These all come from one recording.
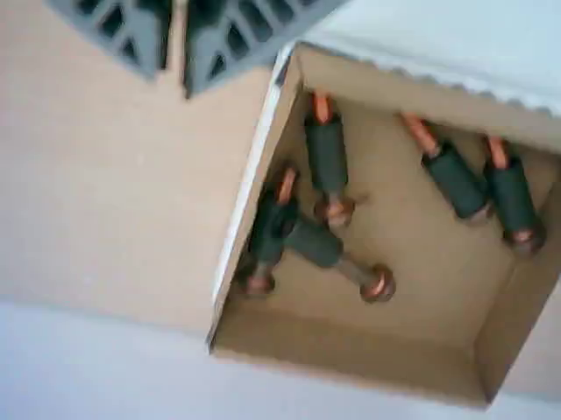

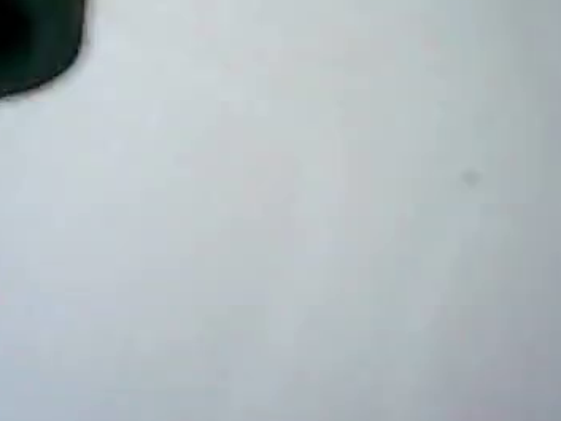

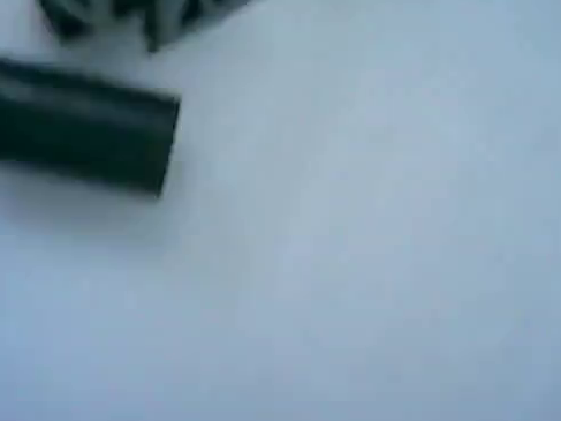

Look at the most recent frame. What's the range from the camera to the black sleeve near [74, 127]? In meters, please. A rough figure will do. 0.11m
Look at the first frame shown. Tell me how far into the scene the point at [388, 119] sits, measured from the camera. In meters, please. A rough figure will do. 0.27m
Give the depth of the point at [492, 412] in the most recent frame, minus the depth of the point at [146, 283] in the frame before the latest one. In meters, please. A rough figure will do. 0.03m
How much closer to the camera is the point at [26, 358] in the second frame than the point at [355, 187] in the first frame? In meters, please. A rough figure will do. 0.15m
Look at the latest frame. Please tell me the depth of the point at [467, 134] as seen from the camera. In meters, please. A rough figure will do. 0.16m
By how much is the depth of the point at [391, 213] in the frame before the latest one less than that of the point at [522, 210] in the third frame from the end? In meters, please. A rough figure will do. 0.12m
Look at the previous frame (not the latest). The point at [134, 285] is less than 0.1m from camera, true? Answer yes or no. No
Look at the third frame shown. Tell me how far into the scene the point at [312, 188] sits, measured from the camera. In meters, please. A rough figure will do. 0.15m
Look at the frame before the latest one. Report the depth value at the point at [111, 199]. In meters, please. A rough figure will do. 0.14m
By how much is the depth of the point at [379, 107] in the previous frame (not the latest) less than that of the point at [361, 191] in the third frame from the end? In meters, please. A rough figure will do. 0.14m
